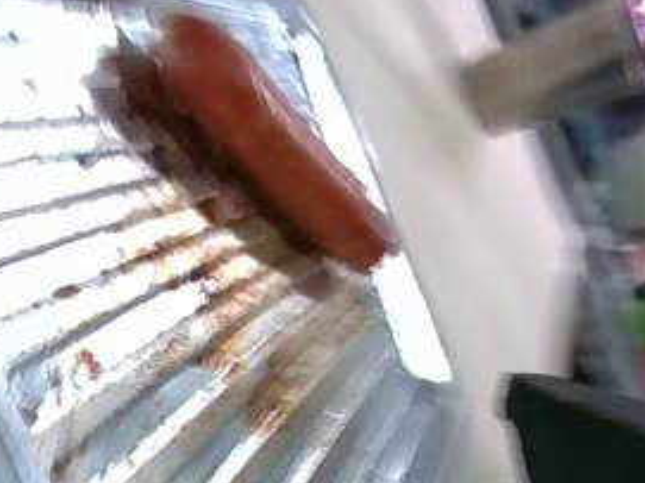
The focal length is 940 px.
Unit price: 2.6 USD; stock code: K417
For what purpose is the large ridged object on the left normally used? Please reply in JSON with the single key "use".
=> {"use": "holding or cooking food"}
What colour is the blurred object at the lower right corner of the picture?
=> Black
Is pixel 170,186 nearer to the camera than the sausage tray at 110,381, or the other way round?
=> sausage tray at 110,381
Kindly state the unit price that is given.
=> 2.6 USD
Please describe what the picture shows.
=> The picture shows a reddish-brown sausage on a stained, ridged metal tray, with a pale surface and blurred items to the right.
